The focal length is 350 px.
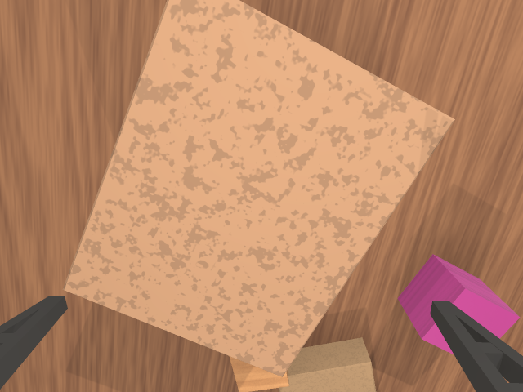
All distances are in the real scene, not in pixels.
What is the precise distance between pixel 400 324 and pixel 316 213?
0.154 m

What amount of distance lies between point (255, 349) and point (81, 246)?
0.074 meters

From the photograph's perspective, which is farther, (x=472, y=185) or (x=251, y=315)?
(x=472, y=185)

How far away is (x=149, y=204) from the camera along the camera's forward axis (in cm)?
11.5

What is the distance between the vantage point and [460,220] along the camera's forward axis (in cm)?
20.2

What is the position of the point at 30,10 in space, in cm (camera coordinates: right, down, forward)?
(-11.2, -9.0, 16.9)

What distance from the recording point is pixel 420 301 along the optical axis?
0.200 metres

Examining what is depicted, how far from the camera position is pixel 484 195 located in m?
0.197

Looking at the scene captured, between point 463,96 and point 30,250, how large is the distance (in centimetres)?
26.0

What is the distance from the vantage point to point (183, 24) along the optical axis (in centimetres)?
9.7

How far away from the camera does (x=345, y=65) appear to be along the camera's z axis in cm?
10.0

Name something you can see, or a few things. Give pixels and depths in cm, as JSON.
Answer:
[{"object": "box", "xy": [247, 182], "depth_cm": 11.2}, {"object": "block", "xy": [460, 293], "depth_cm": 17.6}]

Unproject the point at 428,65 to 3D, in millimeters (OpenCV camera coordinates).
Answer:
(84, -65, 175)

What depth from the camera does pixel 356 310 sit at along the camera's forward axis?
0.731 ft

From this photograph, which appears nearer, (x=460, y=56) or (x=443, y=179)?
(x=460, y=56)

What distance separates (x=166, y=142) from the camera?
108mm

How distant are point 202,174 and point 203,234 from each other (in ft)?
0.070

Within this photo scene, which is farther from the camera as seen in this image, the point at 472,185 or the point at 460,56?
the point at 472,185
